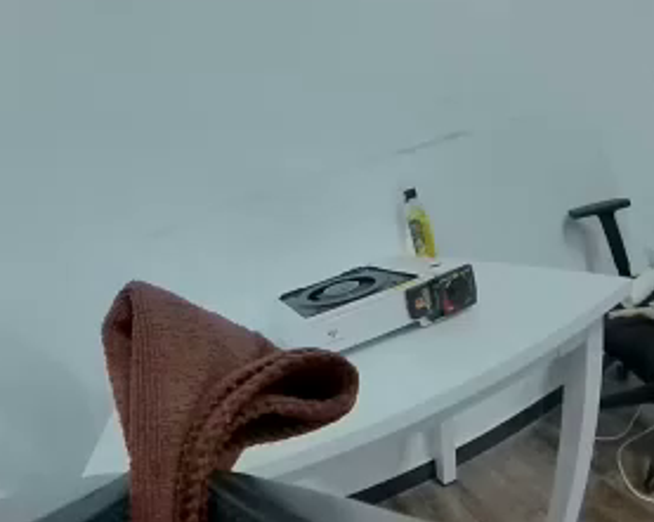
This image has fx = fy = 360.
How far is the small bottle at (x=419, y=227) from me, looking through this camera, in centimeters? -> 106.0cm.
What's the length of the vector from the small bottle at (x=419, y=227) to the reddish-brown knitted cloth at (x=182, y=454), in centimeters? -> 103.5cm.
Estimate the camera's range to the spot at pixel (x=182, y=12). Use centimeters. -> 86.4cm.
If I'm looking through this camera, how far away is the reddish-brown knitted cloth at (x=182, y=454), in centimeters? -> 7.7cm.
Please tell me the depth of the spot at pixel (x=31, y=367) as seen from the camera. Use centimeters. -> 73.0cm.
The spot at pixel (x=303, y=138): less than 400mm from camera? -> No.
